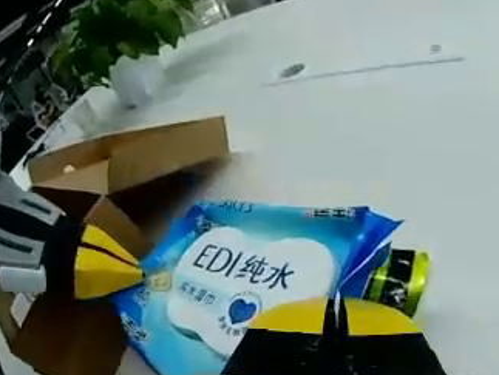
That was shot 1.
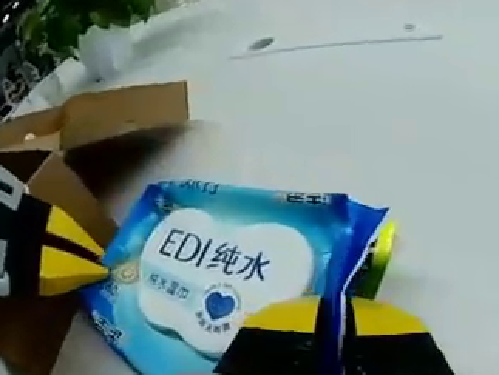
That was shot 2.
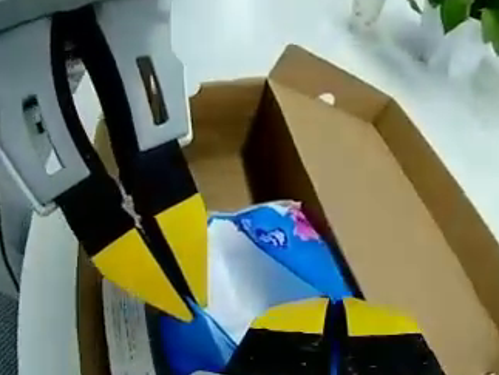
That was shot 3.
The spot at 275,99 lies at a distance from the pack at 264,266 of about 0.159 metres.
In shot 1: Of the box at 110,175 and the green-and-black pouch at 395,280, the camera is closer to the green-and-black pouch.
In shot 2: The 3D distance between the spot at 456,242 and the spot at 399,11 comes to 0.378 metres.
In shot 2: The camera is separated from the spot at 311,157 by 0.237 metres.
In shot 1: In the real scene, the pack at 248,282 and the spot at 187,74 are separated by 0.681 metres, point to point.
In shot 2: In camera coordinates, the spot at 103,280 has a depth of 0.188 metres.
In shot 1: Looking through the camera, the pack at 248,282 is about 0.164 metres away.
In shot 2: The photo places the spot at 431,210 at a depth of 0.165 metres.
